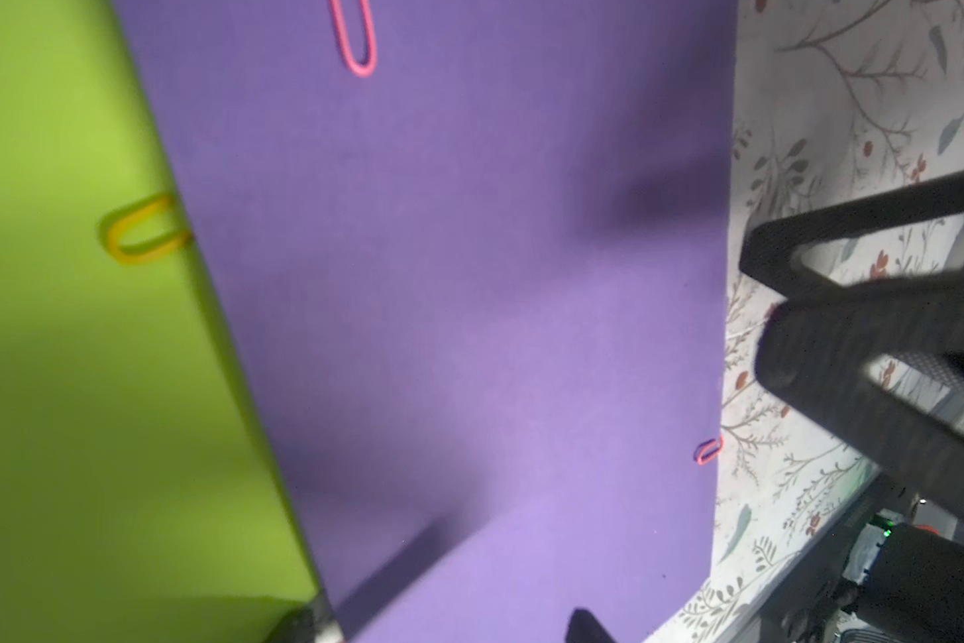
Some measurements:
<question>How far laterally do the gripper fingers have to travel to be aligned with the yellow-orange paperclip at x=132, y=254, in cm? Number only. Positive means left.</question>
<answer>4.5</answer>
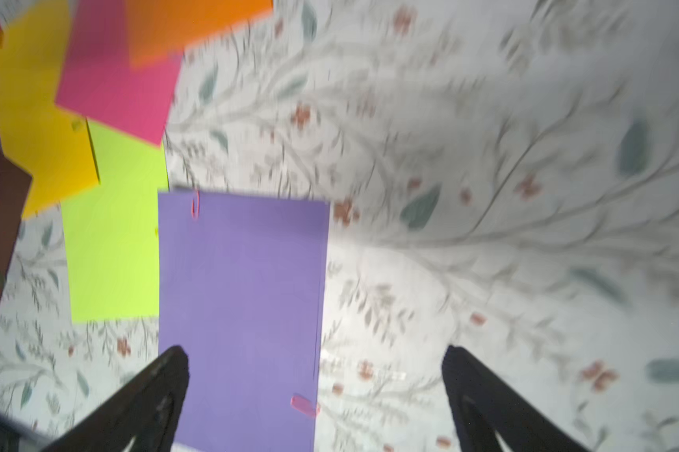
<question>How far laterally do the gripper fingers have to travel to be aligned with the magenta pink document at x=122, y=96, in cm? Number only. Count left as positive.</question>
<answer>19.1</answer>
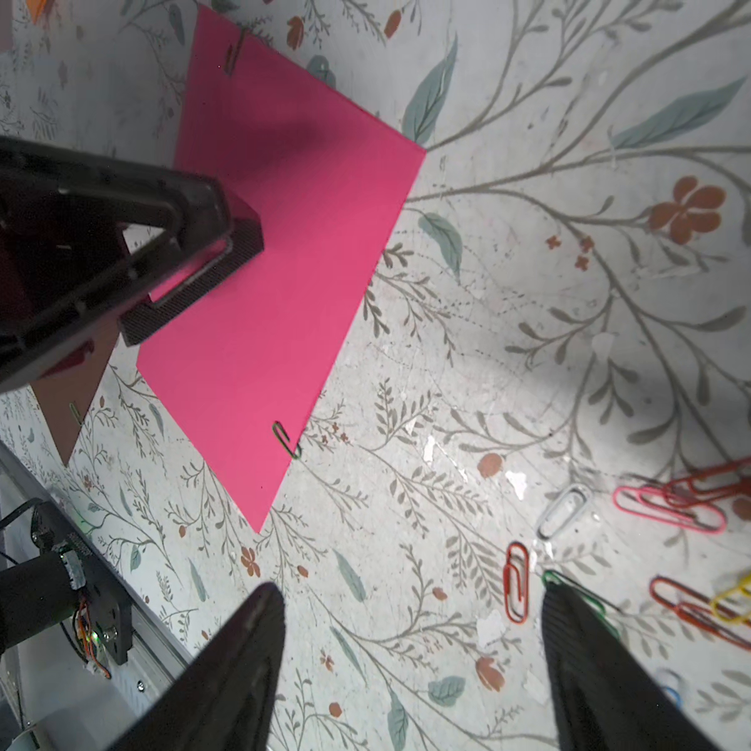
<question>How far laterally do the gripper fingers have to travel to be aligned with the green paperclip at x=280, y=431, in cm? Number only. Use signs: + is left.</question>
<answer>7.3</answer>
